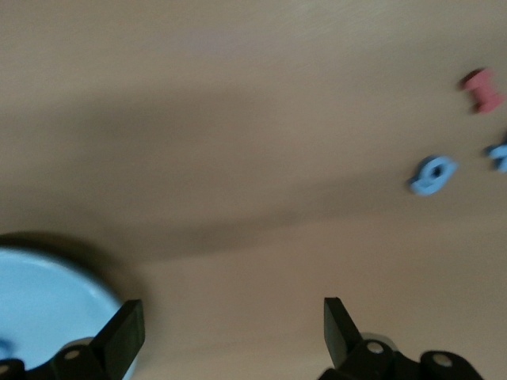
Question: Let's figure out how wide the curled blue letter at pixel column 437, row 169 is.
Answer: Approximately 3.7 centimetres

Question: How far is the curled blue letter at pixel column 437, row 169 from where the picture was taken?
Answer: Approximately 25.2 centimetres

